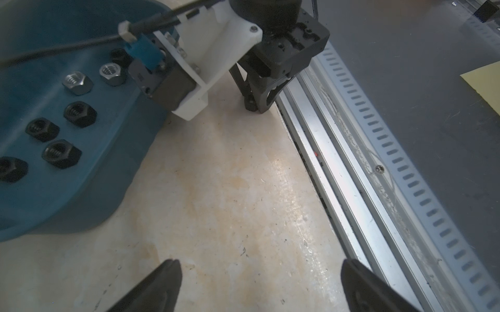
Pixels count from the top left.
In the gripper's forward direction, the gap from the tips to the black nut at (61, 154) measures 10.0 centimeters.
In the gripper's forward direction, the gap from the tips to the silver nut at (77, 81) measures 16.6 centimeters.
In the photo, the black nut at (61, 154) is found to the left of the gripper.
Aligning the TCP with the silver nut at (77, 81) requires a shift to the left.
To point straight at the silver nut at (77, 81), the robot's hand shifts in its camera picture up.
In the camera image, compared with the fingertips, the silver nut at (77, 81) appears higher.
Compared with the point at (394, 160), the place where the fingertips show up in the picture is lower.
